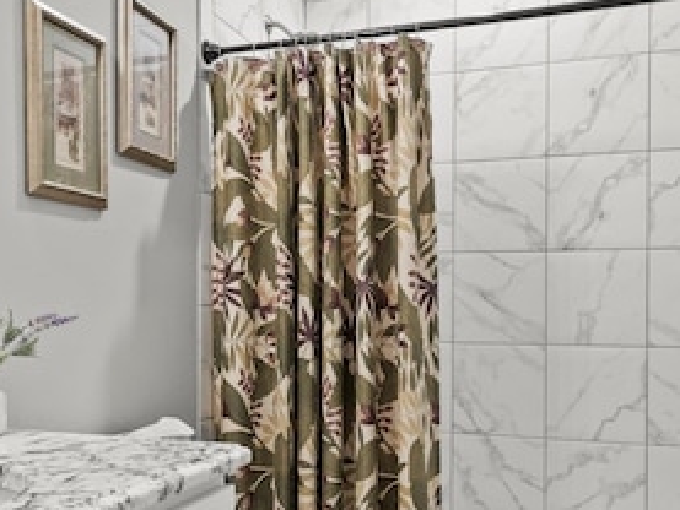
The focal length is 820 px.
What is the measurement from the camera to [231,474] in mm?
1236

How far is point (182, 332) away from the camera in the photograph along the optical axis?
86.3 inches

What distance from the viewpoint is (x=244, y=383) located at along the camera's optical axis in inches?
85.0

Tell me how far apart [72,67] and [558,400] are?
189 centimetres

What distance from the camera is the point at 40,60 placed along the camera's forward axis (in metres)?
1.67

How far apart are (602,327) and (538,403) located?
333mm

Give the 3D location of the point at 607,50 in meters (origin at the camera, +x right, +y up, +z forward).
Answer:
(0.88, 0.67, 2.86)

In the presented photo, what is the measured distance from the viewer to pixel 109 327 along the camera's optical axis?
1863 millimetres

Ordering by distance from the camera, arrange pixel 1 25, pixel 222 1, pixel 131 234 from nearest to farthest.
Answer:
pixel 1 25 → pixel 131 234 → pixel 222 1

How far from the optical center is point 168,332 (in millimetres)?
2118

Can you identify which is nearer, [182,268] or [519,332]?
[182,268]

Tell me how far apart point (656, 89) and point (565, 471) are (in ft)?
4.26

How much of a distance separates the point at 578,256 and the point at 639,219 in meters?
0.22

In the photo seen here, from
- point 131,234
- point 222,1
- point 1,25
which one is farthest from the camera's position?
point 222,1

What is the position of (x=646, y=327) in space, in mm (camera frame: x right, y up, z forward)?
(1010, -249, 2733)

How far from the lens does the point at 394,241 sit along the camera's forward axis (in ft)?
6.87

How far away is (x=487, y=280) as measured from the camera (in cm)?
292

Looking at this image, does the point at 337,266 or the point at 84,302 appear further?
the point at 337,266

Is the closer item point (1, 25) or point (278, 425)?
point (1, 25)

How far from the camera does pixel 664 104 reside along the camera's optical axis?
109 inches

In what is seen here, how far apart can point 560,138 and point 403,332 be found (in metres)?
1.17

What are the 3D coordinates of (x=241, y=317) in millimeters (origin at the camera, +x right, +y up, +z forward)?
(-264, -173, 2171)

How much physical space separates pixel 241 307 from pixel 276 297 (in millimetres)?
99
